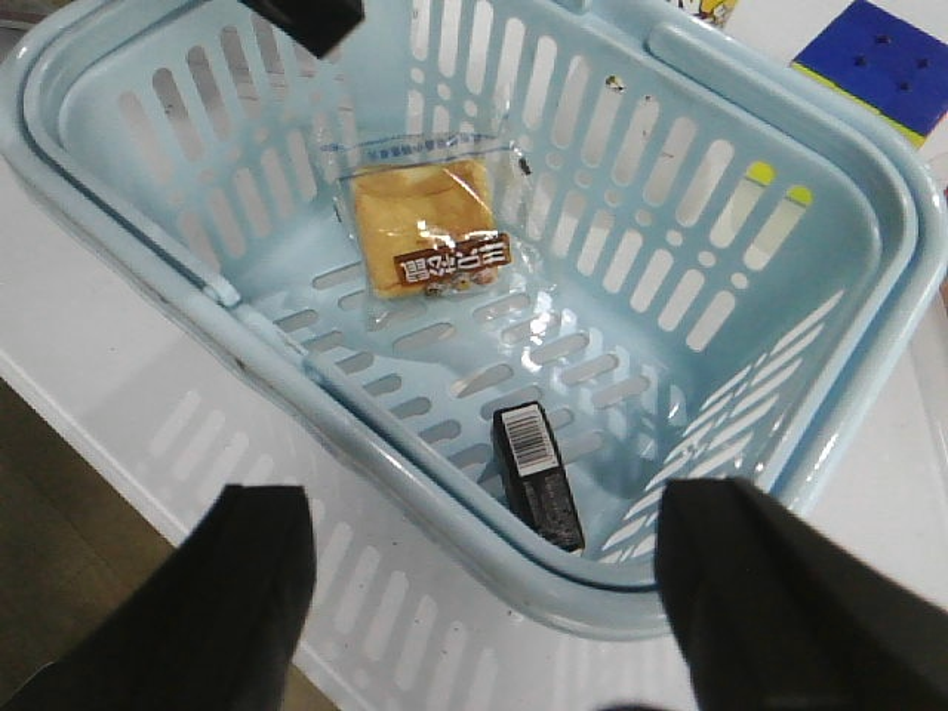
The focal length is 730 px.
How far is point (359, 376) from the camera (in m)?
0.415
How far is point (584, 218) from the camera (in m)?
0.401
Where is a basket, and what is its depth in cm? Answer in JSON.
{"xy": [828, 268], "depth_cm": 30.6}
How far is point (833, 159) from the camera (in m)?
0.292
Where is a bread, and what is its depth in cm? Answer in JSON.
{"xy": [430, 227], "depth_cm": 39.2}
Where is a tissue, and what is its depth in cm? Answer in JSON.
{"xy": [536, 477], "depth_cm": 33.6}
